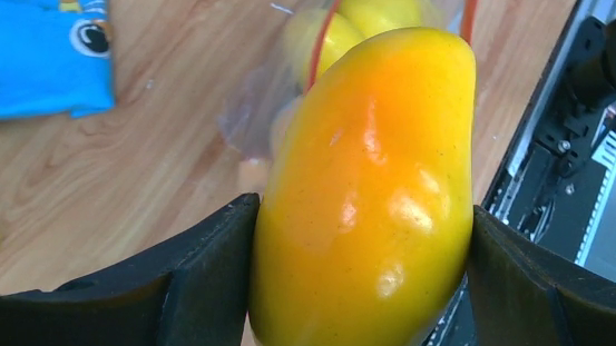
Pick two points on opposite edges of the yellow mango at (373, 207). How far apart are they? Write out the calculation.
True size ≈ 5.9 cm
Opposite edges: (263, 198), (471, 216)
Apparent size = √((471 − 263)² + (216 − 198)²) = 209 px
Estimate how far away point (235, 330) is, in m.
0.112
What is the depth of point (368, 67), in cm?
13.1
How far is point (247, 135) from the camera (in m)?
0.430
